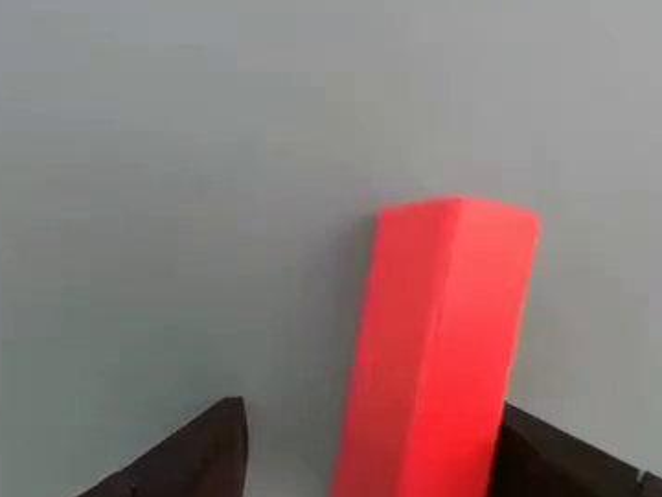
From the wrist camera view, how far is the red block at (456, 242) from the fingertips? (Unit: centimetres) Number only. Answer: 4.0
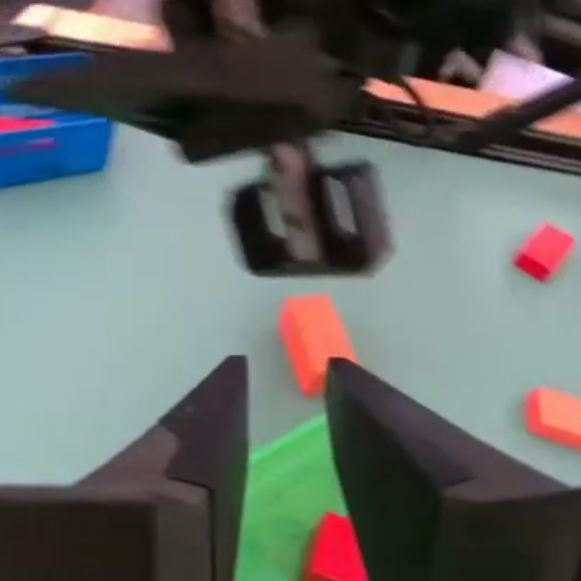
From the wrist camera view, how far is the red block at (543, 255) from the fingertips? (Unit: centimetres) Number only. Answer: 41.5
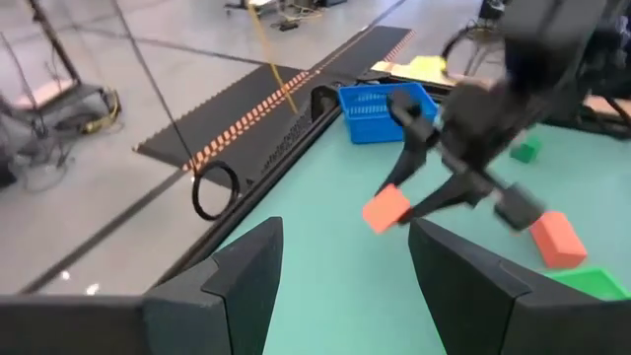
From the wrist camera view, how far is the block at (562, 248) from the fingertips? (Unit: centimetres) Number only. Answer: 34.3
